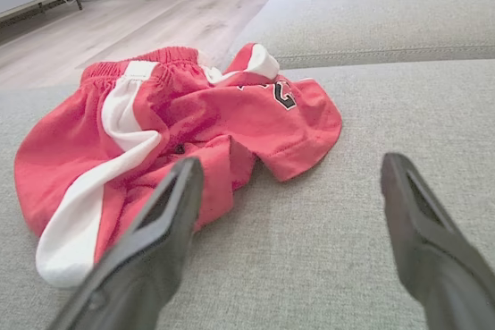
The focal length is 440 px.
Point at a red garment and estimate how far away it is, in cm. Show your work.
Pixel: (155, 108)
Edges: (20, 204), (288, 80)
Apparent span = sqrt((288 - 20)^2 + (204 - 80)^2) = 295 px
Real span: about 18.7 cm
Distance from the camera = focal length * real span / apparent span = 440 * 18.7 / 295 = 27.9 cm
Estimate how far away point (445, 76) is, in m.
0.418
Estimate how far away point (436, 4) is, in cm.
70.7
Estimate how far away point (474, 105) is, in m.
0.353
